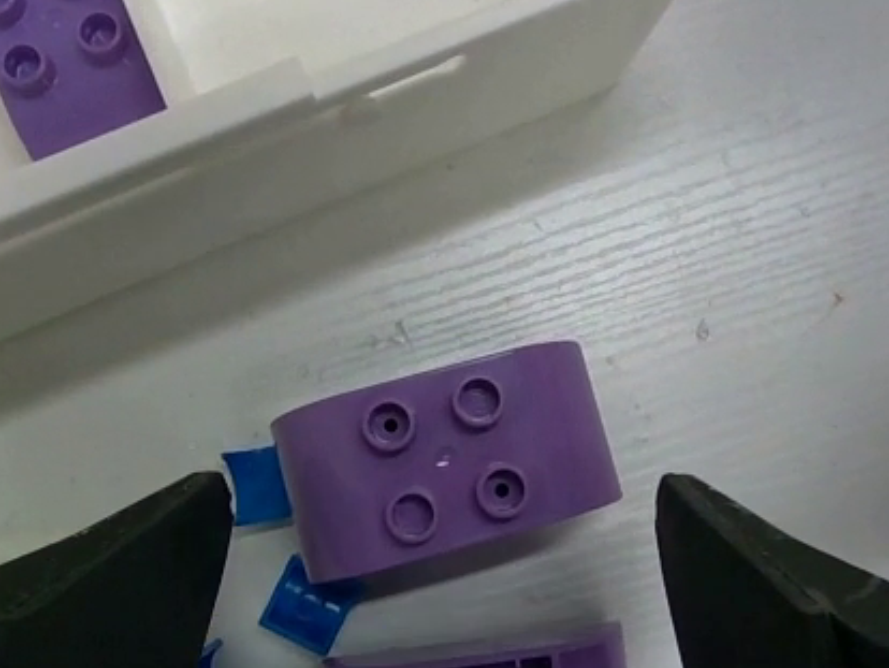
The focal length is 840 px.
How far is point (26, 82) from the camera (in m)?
0.161
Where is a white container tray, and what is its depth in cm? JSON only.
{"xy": [344, 28], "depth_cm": 19.3}
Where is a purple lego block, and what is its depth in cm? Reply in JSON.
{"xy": [477, 452], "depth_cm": 14.5}
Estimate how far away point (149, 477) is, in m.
0.182
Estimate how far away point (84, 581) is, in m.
0.095
